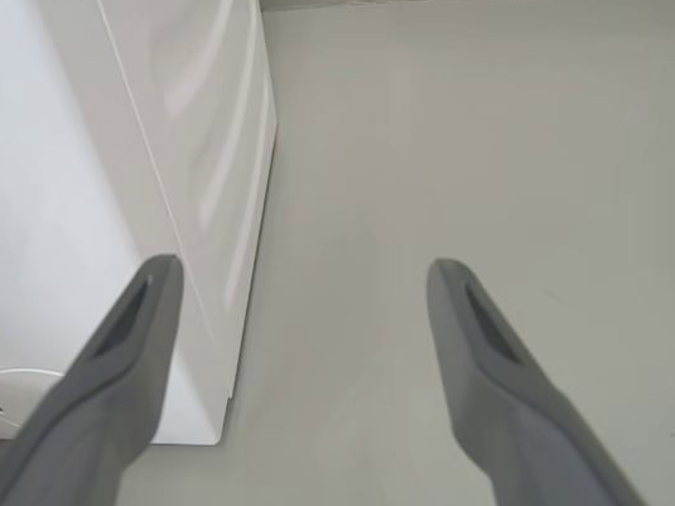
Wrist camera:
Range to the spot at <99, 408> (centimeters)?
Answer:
The camera is 7.4 cm from the spot at <99, 408>.
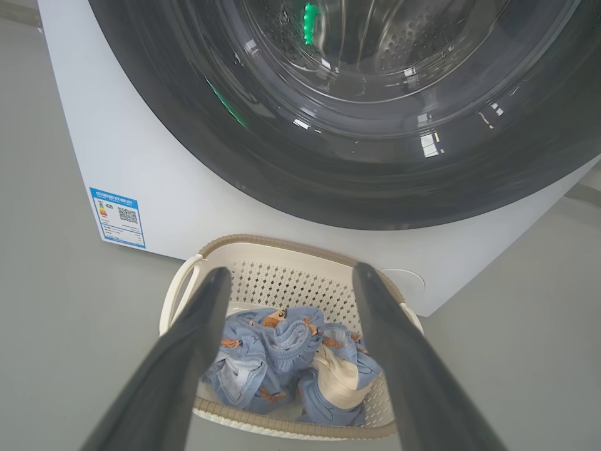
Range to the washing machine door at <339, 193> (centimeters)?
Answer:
The camera is 33.5 cm from the washing machine door at <339, 193>.
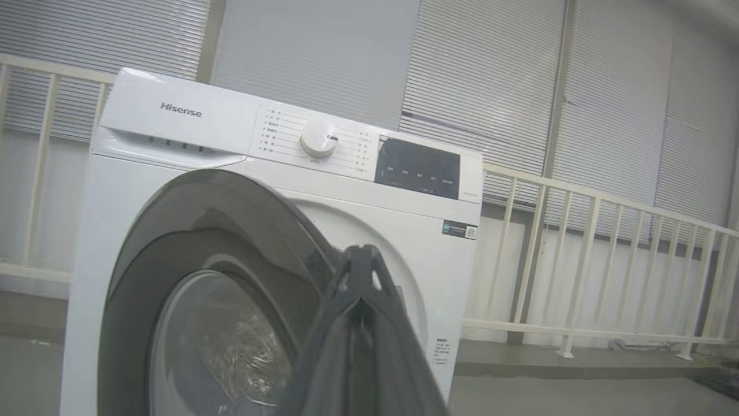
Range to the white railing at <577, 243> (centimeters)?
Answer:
The camera is 149.6 cm from the white railing at <577, 243>.
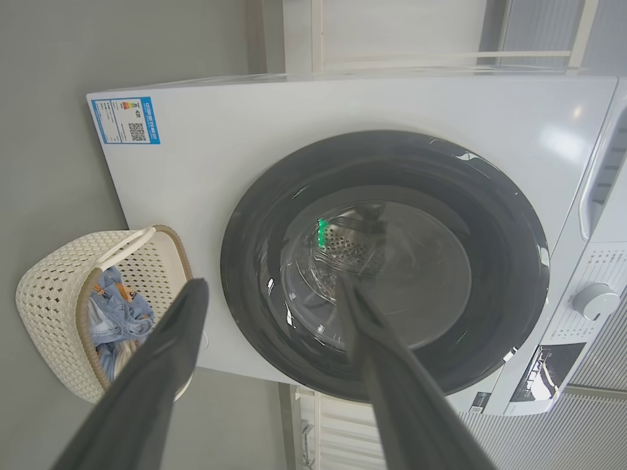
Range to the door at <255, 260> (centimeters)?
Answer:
The camera is 50.0 cm from the door at <255, 260>.
